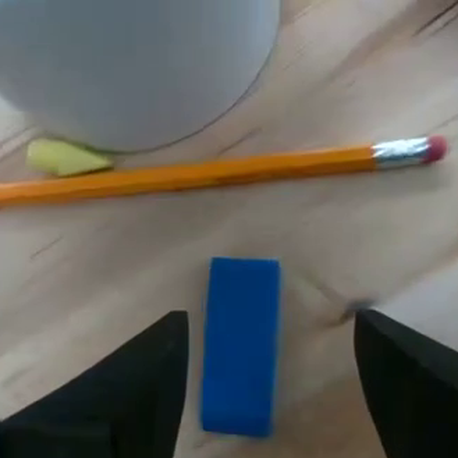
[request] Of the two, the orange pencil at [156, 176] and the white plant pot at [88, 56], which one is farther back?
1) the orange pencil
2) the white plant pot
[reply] 1
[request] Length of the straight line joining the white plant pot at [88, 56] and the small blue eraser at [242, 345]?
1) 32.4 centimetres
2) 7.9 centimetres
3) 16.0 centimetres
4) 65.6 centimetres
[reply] 2
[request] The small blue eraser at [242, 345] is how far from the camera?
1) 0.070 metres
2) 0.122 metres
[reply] 2
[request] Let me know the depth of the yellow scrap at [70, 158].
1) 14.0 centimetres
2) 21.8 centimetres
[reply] 1
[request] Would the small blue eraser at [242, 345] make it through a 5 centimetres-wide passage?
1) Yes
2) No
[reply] 1
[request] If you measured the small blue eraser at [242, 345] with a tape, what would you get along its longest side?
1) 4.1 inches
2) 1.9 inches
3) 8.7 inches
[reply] 2
